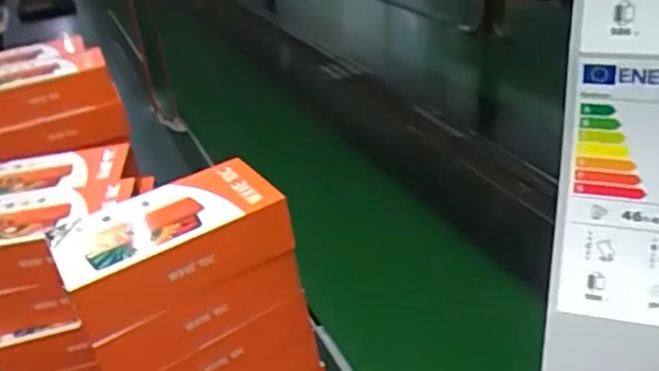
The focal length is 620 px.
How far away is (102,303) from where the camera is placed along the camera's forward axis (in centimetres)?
48.3

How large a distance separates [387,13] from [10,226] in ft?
5.437

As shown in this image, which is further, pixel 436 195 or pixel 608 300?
pixel 436 195

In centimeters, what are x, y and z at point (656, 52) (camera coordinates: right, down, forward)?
(10.6, -4.3, 20.2)

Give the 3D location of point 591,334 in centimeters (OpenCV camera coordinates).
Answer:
(10.0, 5.7, 23.8)

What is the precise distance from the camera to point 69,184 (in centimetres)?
69.6

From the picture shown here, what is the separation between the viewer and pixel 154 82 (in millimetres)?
1306

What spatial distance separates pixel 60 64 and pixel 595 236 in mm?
805

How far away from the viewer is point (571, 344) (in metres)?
0.241

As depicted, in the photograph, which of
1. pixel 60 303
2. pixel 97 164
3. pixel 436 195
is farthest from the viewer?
pixel 436 195

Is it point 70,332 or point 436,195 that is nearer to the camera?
point 70,332

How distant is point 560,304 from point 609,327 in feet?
0.063

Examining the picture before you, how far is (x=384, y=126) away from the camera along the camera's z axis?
52.65 inches

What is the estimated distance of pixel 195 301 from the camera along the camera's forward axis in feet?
1.689

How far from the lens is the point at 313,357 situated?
25.31 inches

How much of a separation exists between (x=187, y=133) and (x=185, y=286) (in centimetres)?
80.5

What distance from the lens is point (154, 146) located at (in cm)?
133.3

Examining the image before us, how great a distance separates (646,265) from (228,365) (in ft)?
1.392

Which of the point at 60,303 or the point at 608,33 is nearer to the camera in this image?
the point at 608,33

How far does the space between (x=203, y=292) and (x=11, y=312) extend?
26.8cm

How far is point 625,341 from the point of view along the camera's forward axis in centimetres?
23.3

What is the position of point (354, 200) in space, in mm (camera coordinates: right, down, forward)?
(65, 39, 1607)

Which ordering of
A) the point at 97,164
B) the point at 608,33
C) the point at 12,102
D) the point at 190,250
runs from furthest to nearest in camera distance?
the point at 12,102 → the point at 97,164 → the point at 190,250 → the point at 608,33
